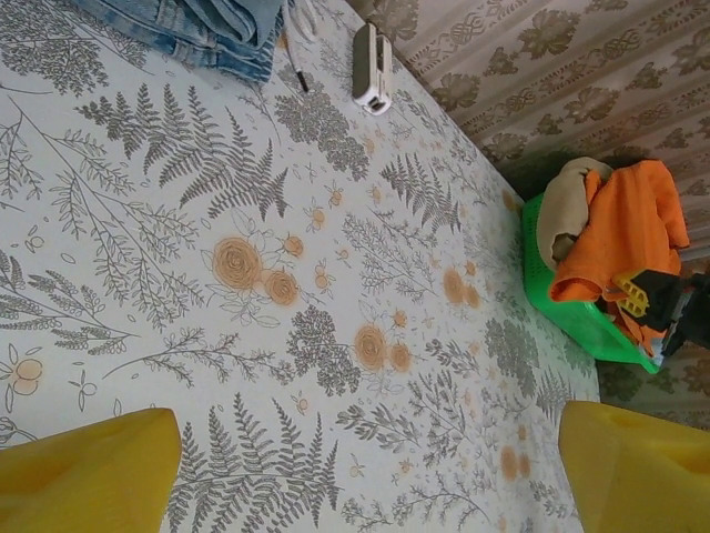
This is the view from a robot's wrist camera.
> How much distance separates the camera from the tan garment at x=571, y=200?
~0.594 metres
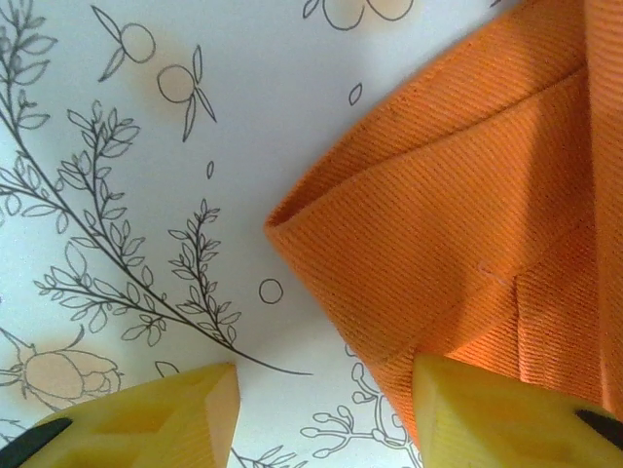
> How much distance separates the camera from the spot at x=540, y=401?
~0.067 metres
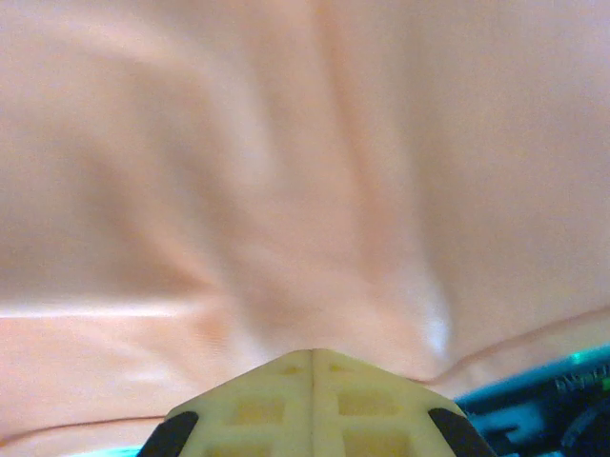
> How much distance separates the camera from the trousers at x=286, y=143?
~0.137 metres
